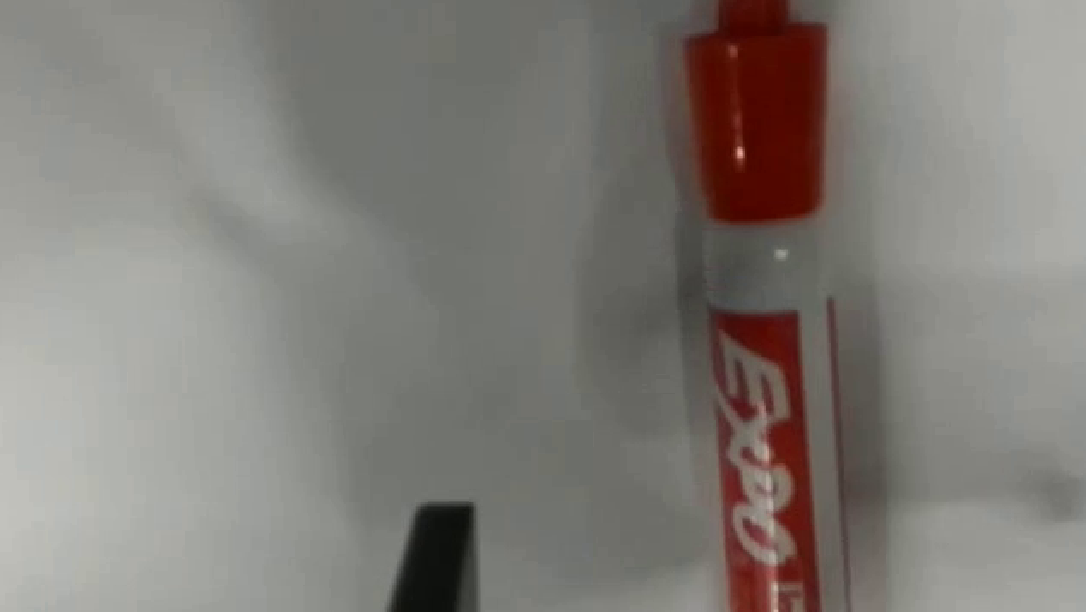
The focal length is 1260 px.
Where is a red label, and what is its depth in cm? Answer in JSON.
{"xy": [775, 592], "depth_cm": 18.3}
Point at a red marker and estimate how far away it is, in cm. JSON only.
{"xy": [759, 57], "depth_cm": 15.8}
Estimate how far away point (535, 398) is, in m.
0.188
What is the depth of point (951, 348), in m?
0.184
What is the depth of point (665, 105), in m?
0.171
